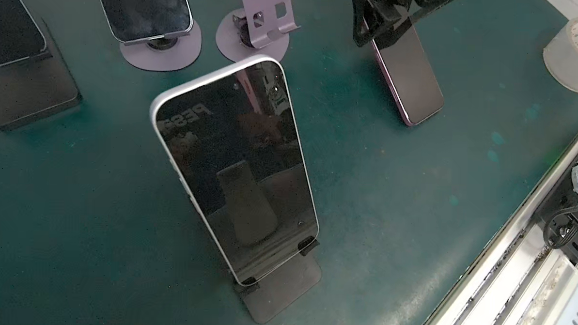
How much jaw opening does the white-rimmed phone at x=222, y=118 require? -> 7.0 cm
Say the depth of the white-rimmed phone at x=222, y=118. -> 17.2 cm
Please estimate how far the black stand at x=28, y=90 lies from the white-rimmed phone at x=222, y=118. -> 26.9 cm
